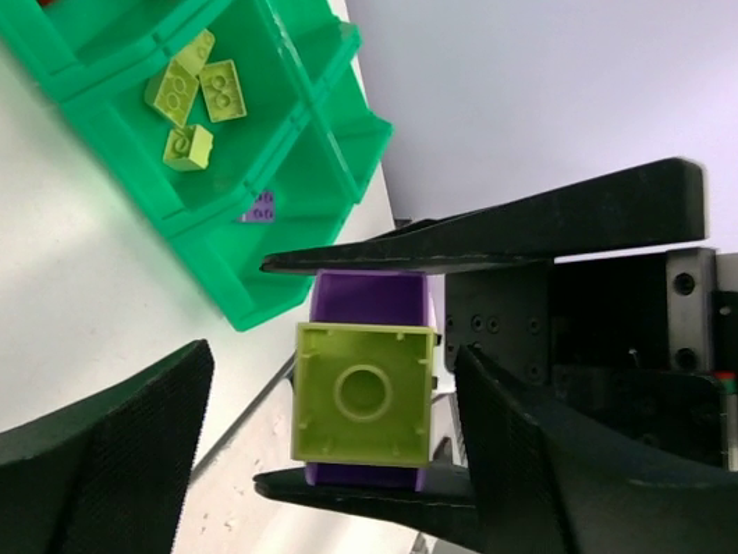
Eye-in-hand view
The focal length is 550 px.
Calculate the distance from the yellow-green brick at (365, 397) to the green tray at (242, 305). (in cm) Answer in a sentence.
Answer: The segment joining the yellow-green brick at (365, 397) and the green tray at (242, 305) has a length of 35.5 cm.
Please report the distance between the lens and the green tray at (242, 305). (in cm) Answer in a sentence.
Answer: The green tray at (242, 305) is at a depth of 48.3 cm.
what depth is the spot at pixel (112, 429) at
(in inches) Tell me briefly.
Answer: The depth of the spot at pixel (112, 429) is 3.4 in.
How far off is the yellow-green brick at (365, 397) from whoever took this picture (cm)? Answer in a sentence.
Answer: In camera coordinates, the yellow-green brick at (365, 397) has a depth of 14.5 cm.
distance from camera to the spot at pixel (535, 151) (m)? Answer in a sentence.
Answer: The camera sees the spot at pixel (535, 151) at a depth of 0.748 m.
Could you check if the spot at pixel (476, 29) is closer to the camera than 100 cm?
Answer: Yes
